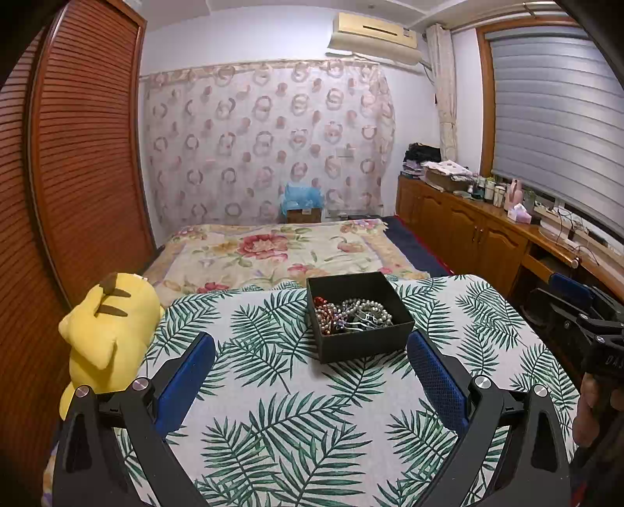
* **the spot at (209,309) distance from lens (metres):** 0.396
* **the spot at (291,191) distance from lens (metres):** 2.106
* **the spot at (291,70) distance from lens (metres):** 1.581
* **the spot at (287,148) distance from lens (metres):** 1.938
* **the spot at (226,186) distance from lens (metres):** 1.973
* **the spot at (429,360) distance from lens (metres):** 0.087
